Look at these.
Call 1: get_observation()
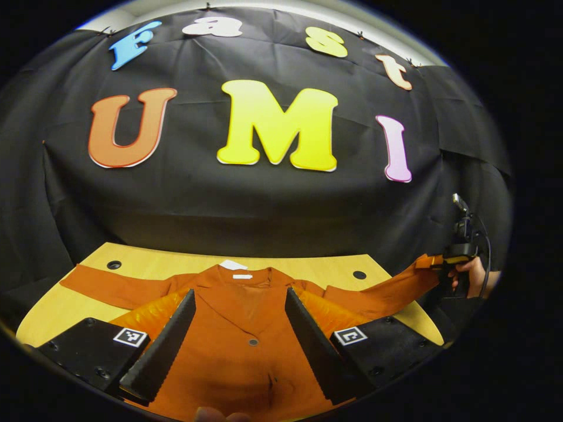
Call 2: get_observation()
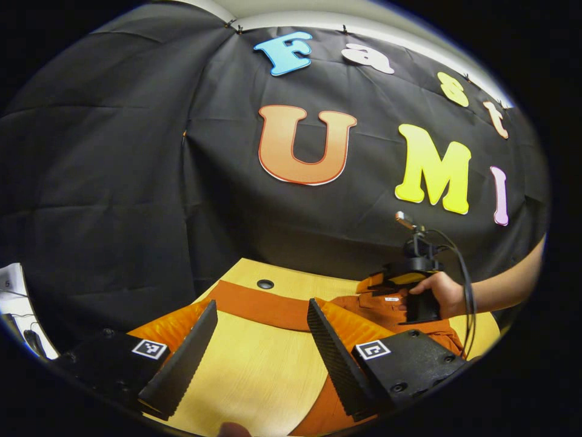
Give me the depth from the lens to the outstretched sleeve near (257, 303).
45.7 cm.

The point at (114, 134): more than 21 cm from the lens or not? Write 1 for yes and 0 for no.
1

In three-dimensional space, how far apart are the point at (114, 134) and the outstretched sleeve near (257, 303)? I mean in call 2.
72.8 cm.

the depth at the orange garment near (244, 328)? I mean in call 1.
30.5 cm.

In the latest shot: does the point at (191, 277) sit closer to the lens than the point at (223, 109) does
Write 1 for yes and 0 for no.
0

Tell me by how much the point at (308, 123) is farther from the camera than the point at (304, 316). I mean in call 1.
41.2 cm.

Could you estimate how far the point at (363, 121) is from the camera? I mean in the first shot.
54.3 cm.

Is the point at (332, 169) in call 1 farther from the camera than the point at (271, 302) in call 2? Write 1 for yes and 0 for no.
1

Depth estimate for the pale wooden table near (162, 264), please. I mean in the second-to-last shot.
51.1 cm.

